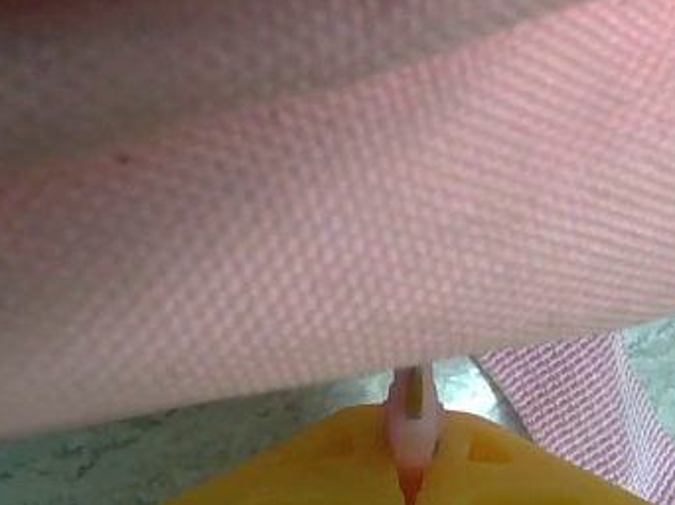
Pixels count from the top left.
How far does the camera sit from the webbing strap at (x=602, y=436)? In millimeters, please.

around 120 millimeters

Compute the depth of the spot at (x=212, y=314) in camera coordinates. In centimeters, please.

around 6.6 centimeters

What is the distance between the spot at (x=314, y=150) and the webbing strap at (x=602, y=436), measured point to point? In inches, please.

around 3.2 inches

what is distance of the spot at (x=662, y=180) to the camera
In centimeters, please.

around 6.6 centimeters

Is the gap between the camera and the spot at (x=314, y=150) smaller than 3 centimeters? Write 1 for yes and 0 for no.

0

